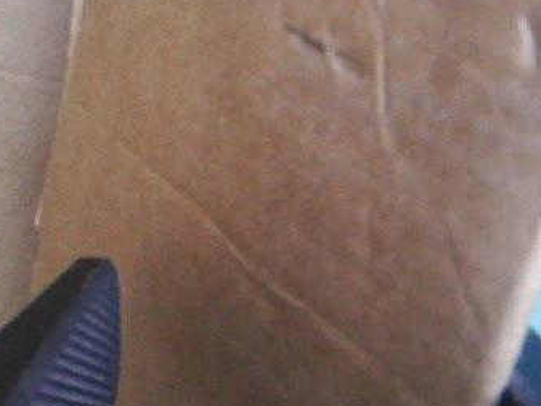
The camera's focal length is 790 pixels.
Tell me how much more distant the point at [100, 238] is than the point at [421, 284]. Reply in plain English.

The range offset of the point at [100, 238] beyond the point at [421, 284] is 0.071 m.

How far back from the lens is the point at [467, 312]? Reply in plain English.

The estimated depth of the point at [467, 312] from the camera is 0.090 m.

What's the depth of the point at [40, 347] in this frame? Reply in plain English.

Looking through the camera, the point at [40, 347] is about 0.093 m away.

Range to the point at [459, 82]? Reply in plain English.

Seen from the camera, the point at [459, 82] lies at a depth of 0.089 m.

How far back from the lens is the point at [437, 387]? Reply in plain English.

From the lens, the point at [437, 387] is about 0.094 m away.

